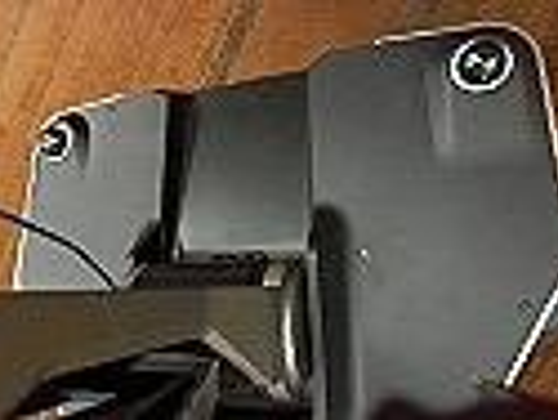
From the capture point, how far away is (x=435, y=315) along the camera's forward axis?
37.2cm

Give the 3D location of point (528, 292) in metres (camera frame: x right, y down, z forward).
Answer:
(0.219, 0.072, 0.352)

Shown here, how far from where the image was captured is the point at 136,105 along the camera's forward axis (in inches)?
21.29

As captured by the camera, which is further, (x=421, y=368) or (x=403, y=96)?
(x=403, y=96)

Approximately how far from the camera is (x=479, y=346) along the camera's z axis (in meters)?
0.357

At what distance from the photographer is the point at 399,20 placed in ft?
2.308

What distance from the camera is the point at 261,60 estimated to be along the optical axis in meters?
0.781

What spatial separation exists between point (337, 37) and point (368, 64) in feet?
1.109

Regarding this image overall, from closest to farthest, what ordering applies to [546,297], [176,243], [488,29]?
[546,297] < [488,29] < [176,243]

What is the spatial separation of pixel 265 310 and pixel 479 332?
198 mm

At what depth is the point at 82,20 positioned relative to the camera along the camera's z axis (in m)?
0.942

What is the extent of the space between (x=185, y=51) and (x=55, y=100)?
354 millimetres

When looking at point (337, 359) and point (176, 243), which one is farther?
point (176, 243)

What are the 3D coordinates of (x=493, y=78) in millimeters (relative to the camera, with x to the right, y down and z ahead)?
(206, -127, 387)

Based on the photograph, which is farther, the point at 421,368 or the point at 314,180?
the point at 314,180

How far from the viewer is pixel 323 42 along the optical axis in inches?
29.23

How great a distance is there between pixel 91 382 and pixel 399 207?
299mm

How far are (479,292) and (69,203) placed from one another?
504 millimetres

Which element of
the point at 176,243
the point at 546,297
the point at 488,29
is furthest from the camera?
the point at 176,243

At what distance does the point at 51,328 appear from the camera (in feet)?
0.533

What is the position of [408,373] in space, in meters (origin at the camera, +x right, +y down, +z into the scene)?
(0.118, 0.149, 0.368)

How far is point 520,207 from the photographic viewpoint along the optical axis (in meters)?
0.367

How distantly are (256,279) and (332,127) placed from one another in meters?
0.191
